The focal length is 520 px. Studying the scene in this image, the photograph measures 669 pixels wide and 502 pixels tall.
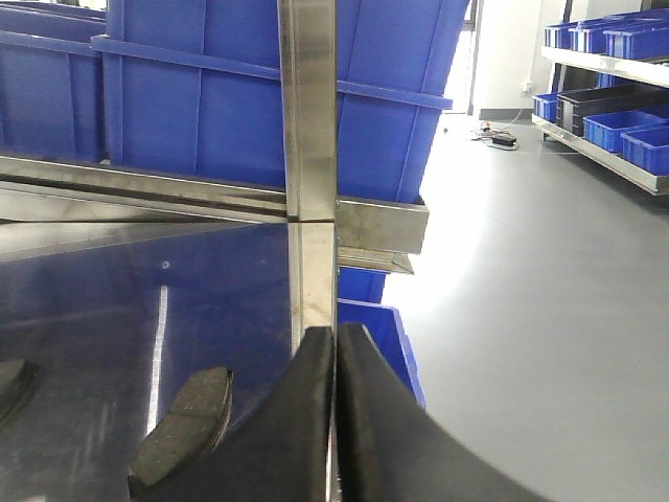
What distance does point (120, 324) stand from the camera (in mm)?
444

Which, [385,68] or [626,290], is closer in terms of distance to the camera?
[385,68]

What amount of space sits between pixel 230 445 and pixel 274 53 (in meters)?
0.659

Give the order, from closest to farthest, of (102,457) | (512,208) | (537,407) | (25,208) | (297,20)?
(102,457) < (297,20) < (25,208) < (537,407) < (512,208)

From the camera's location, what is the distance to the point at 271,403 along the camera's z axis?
8.7cm

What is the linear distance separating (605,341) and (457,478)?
2.262 metres

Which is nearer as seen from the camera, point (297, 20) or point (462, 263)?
point (297, 20)

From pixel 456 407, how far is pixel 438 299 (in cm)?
70.4

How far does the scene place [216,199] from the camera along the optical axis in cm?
70.4

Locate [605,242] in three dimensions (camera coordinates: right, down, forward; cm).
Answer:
(150.0, 4.0, 287.9)

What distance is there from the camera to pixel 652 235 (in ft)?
9.672

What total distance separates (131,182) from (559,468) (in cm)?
141.2

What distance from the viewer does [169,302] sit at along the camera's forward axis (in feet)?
1.572

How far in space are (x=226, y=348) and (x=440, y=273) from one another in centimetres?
227.3

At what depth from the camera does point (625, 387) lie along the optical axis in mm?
1786

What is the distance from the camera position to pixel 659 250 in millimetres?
2769

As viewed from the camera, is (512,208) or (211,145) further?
(512,208)

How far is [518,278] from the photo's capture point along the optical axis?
252.8 centimetres

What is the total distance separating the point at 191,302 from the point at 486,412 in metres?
1.462

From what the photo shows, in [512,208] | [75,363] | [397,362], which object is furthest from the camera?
[512,208]

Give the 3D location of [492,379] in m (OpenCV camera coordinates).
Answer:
(0.563, 0.512, 1.845)

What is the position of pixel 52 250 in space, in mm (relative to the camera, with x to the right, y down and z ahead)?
(-314, 17, 583)

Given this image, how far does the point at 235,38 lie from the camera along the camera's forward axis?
2.185 ft
